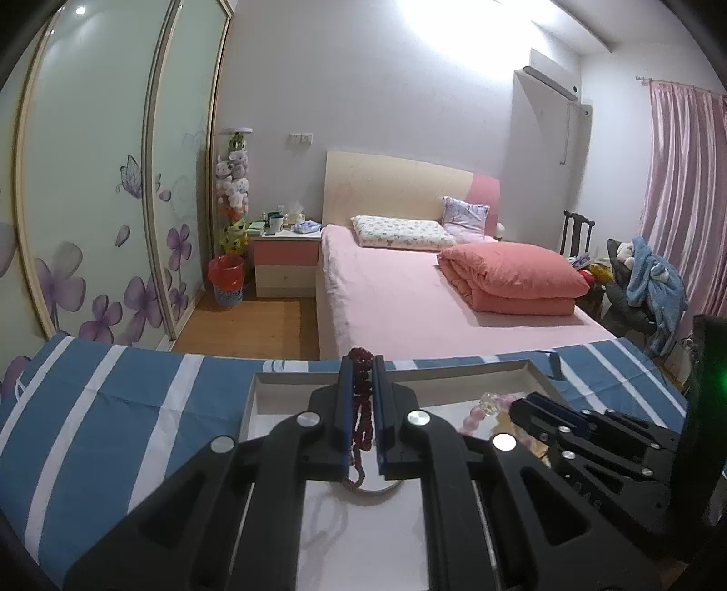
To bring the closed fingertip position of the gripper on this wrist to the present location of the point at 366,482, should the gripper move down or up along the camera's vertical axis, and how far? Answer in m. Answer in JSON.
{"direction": "down", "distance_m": 0.115}

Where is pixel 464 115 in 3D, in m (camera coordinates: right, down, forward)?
(0.838, -1.497, 1.839)

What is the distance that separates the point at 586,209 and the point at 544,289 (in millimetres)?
2061

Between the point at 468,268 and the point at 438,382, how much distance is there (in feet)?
3.554

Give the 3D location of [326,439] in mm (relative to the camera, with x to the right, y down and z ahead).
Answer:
(-10, 41, 73)

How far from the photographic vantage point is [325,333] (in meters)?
1.190

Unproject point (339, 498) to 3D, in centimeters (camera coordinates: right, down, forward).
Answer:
(-1.8, 15.6, 17.5)

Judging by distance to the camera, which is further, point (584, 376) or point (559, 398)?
point (584, 376)

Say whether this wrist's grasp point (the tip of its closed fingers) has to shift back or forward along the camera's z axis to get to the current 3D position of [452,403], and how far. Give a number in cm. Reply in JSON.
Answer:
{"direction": "forward", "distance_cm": 14.7}

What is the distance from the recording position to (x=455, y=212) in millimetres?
2017

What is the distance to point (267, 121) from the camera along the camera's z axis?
165.4 centimetres

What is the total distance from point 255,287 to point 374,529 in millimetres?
1993

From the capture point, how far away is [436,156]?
6.490ft

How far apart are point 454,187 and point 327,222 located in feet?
3.451

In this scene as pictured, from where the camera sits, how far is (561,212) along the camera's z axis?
2381mm

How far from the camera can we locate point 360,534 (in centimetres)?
14.7

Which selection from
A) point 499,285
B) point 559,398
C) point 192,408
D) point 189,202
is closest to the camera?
point 192,408

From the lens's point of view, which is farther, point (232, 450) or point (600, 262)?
point (600, 262)

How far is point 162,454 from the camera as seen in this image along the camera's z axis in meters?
0.170

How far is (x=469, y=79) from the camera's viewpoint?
66.49 inches

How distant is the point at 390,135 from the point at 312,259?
1115 millimetres

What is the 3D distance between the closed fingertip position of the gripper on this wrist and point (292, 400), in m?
0.154

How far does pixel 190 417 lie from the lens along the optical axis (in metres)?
0.216

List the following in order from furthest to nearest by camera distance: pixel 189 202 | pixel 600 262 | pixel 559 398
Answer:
pixel 600 262 → pixel 189 202 → pixel 559 398

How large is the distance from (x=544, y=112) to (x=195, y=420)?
3.223 meters

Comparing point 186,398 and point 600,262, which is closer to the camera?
point 186,398

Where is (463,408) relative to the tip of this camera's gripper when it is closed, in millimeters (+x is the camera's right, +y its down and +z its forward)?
(109, 86, 141)
